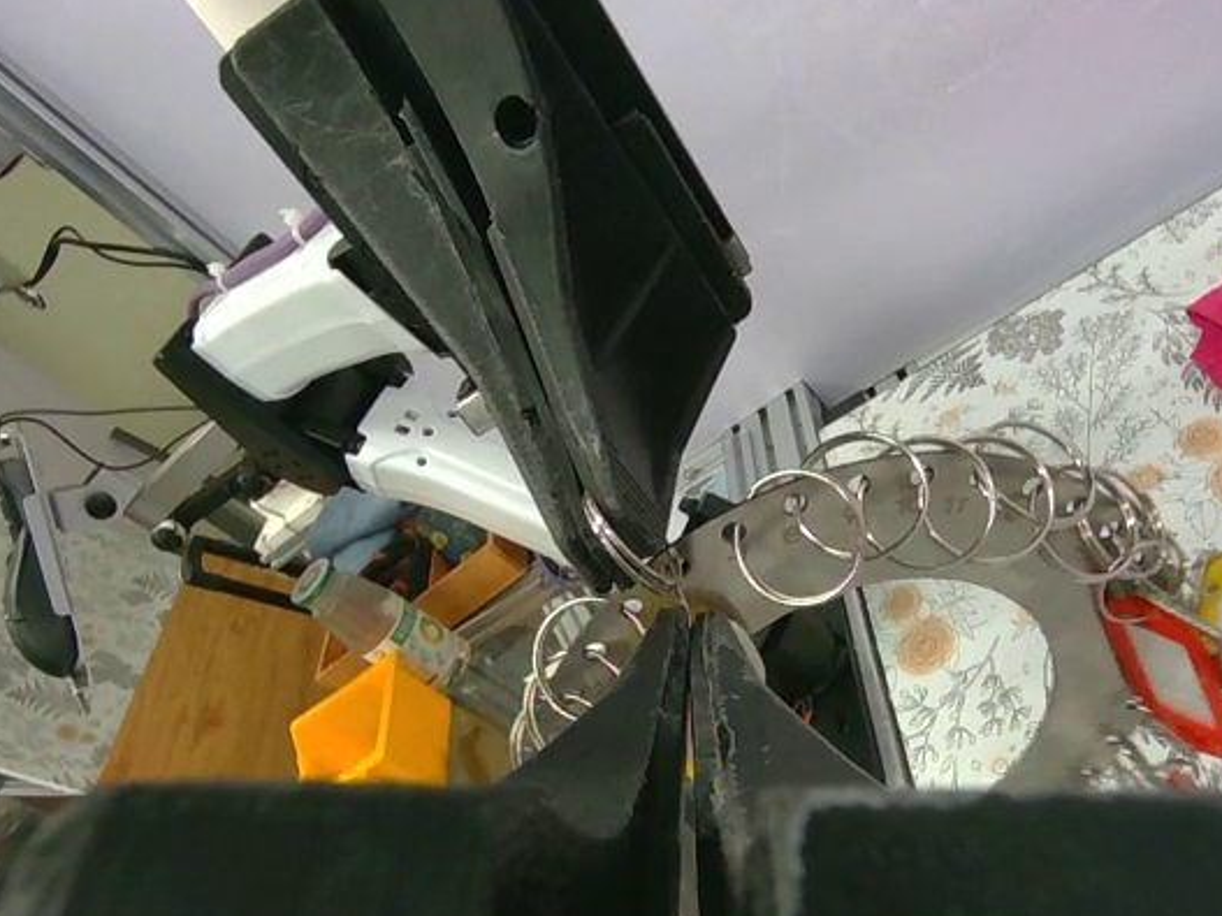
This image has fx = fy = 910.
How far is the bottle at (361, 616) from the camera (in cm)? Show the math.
Physical size ≈ 16.8 cm
Edges: (296, 584), (462, 667)
Size in pixels = sqrt((462 - 296)^2 + (667 - 584)^2) = 186 px
Depth = focal length * physical size / size in pixels = 910 * 16.8 / 186 = 82.2 cm
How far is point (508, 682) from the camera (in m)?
0.818
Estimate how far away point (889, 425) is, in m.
0.706
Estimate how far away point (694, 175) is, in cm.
19.8
